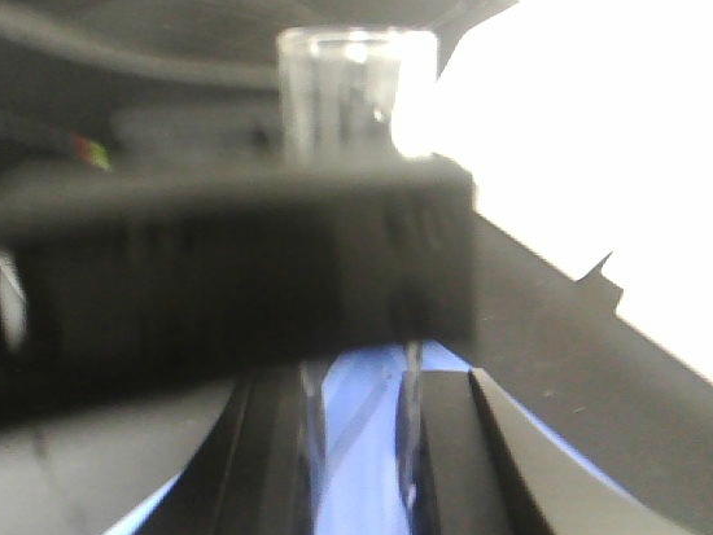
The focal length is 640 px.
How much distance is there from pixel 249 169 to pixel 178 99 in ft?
0.184

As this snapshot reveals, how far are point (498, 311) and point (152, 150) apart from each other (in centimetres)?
34.9

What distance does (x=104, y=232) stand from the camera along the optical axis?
2.39 inches

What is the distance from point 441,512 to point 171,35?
65.9cm

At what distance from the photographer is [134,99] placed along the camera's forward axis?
11.0 cm

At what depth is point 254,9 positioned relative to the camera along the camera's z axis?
2.243 ft

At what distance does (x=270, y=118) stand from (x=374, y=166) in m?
0.057

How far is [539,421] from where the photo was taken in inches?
14.63

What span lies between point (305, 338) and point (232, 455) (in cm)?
2.4

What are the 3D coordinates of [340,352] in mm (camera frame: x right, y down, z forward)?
(-2, 9, 69)

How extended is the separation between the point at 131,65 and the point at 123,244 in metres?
0.060

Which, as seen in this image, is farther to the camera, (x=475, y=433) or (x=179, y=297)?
(x=475, y=433)

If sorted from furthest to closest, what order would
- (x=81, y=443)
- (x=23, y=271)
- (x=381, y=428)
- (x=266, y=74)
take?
(x=81, y=443) > (x=381, y=428) > (x=266, y=74) > (x=23, y=271)

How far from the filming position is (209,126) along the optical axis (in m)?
0.112

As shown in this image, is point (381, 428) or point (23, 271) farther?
point (381, 428)

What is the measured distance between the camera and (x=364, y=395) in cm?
34.9

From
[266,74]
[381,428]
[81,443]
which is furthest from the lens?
[81,443]

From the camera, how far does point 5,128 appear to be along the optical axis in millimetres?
115

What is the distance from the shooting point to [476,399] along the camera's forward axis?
98mm

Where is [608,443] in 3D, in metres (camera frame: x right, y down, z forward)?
(0.144, 0.101, 0.371)

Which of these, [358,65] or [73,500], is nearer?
[358,65]

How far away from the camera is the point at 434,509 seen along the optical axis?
79 mm

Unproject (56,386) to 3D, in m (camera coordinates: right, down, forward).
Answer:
(-0.030, 0.012, 0.065)
